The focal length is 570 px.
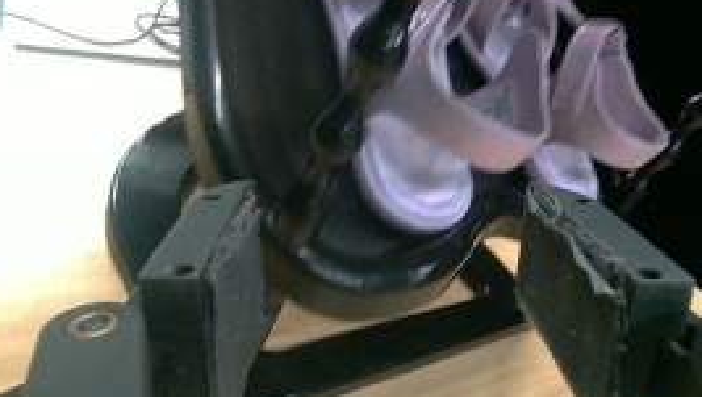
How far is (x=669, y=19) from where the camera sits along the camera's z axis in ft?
3.911

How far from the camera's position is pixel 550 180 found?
290mm

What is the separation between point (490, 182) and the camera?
0.270m

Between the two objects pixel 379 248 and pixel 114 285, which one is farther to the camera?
pixel 114 285

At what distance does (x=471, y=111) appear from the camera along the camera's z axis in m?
0.190

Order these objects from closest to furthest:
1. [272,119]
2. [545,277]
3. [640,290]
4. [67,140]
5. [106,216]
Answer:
[640,290], [545,277], [272,119], [106,216], [67,140]

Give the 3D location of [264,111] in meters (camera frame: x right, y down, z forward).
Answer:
(-0.030, -0.030, 0.204)

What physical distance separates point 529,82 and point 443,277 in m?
0.084

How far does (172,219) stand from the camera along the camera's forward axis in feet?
1.026

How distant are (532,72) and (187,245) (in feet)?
0.597

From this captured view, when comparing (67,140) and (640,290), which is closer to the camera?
(640,290)

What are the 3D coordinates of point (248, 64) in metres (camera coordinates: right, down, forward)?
(-0.037, -0.048, 0.211)

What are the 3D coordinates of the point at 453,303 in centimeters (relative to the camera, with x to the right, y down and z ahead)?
(6.6, 6.8, 36.4)

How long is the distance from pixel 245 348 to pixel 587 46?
0.239 metres

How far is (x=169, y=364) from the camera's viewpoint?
0.078 m

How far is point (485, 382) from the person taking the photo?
33.5cm

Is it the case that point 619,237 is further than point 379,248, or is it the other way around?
point 379,248

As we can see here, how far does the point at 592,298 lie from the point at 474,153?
0.121 m

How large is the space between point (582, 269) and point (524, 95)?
156 millimetres

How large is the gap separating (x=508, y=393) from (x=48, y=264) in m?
0.263

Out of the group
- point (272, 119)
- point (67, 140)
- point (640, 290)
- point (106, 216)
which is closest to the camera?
point (640, 290)

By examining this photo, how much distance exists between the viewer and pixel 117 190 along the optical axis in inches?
12.45

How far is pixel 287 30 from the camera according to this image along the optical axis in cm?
23.0
